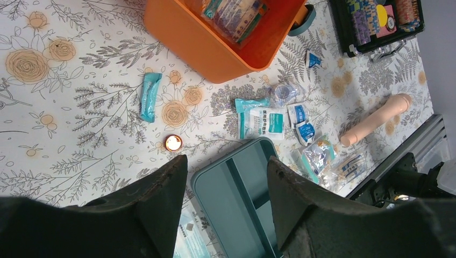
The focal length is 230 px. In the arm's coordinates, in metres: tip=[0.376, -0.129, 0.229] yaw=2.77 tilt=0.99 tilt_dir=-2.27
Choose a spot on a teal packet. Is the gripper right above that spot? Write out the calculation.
Teal packet: at (152, 78)
Spot straight below the gripper: (162, 148)
Gap right in the image ≈ -0.016 m
Gap up in the image ≈ 0.101 m
Image right, in the arm's axes = (cos(yaw), sin(yaw)) = (cos(2.77), sin(2.77)) = (-0.932, 0.363)
Image up, in the arm's axes = (-sin(yaw), cos(yaw)) = (-0.363, -0.932)
Move = gap right × image right + gap up × image up = -0.016 × (-0.932, 0.363) + 0.101 × (-0.363, -0.932) = (-0.022, -0.100) m
Target = tip + move = (0.376, -0.129) + (-0.022, -0.100) = (0.354, -0.229) m
Length of the move = √((-0.022)² + (-0.100)²) = 0.102 m
Lined up (within 0.02 m)? 0.102 ≥ 0.02, so no
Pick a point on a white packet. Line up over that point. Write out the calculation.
White packet: at (262, 121)
Spot straight below the gripper: (162, 148)
Gap right in the image ≈ 0.173 m
Gap up in the image ≈ 0.048 m
Image right, in the arm's axes = (cos(yaw), sin(yaw)) = (cos(2.77), sin(2.77)) = (-0.932, 0.363)
Image up, in the arm's axes = (-sin(yaw), cos(yaw)) = (-0.363, -0.932)
Move = gap right × image right + gap up × image up = 0.173 × (-0.932, 0.363) + 0.048 × (-0.363, -0.932) = (-0.179, 0.018) m
Target = tip + move = (0.376, -0.129) + (-0.179, 0.018) = (0.197, -0.111) m
Length of the move = √((-0.179)² + 0.018²) = 0.180 m
Lined up to begin with (within 0.02 m)? 0.180 ≥ 0.02, so no
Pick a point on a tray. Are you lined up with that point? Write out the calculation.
Tray: at (230, 183)
Spot straight below the gripper: (162, 148)
Gap right in the image ≈ 0.114 m
Gap up in the image ≈ -0.059 m
Image right, in the arm's axes = (cos(yaw), sin(yaw)) = (cos(2.77), sin(2.77)) = (-0.932, 0.363)
Image up, in the arm's axes = (-sin(yaw), cos(yaw)) = (-0.363, -0.932)
Move = gap right × image right + gap up × image up = 0.114 × (-0.932, 0.363) + (-0.059) × (-0.363, -0.932) = (-0.085, 0.096) m
Target = tip + move = (0.376, -0.129) + (-0.085, 0.096) = (0.291, -0.033) m
Length of the move = √((-0.085)² + 0.096²) = 0.128 m
Lined up (within 0.02 m)? 0.128 ≥ 0.02, so no
